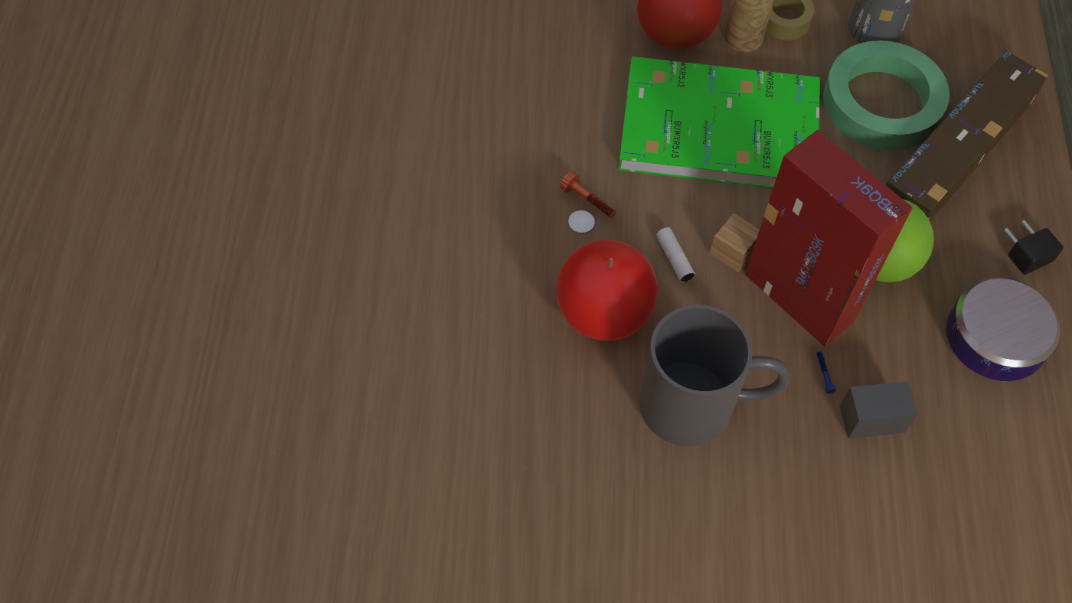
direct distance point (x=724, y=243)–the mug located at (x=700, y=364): 110 mm
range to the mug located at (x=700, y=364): 1010 mm
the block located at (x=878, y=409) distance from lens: 959 mm
